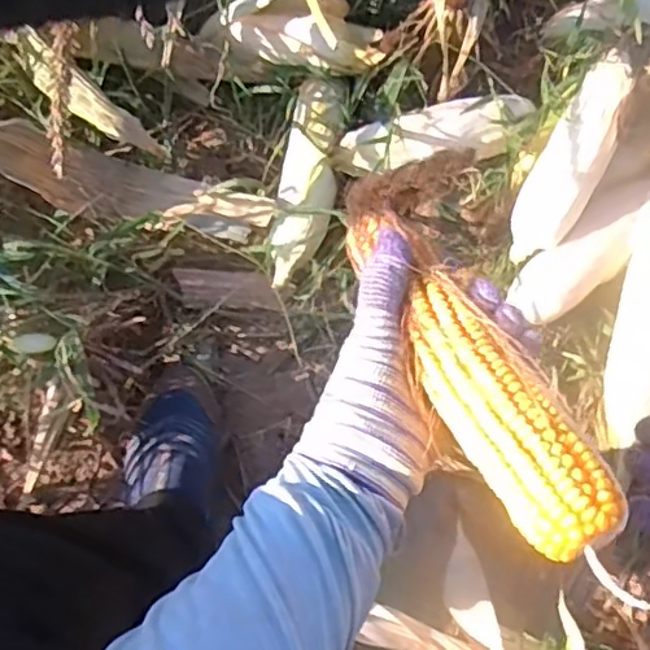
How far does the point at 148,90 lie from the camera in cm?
78.2

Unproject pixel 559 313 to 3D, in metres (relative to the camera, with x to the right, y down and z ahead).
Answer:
(0.223, -0.011, 0.686)

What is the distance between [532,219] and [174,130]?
379mm

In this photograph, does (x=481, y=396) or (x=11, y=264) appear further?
(x=11, y=264)

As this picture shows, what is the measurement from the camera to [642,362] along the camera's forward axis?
0.68 m

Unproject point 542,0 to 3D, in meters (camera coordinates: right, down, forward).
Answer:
(0.238, -0.354, 0.779)

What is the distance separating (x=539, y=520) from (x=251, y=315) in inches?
18.04

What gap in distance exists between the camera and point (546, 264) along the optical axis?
2.278 ft

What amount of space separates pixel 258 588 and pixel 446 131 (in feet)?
1.72

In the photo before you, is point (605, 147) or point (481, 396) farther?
point (605, 147)

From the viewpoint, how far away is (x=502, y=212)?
72.2cm

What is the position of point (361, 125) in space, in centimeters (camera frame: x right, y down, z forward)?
(3.7, -20.5, 74.9)

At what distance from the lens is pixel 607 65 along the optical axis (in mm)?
679

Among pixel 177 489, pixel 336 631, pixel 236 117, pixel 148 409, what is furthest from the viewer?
pixel 236 117

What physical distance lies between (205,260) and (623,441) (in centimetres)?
44.6

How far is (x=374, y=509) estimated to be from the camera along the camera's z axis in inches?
14.28

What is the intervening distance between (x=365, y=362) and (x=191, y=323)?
1.273 ft

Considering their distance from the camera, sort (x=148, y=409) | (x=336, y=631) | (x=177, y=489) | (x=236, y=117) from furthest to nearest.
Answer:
(x=236, y=117) → (x=148, y=409) → (x=177, y=489) → (x=336, y=631)

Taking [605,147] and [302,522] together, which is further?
[605,147]

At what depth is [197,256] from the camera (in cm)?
75.7

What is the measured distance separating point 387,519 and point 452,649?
311 millimetres

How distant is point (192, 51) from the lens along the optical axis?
2.372ft

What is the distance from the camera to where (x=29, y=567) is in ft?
1.06
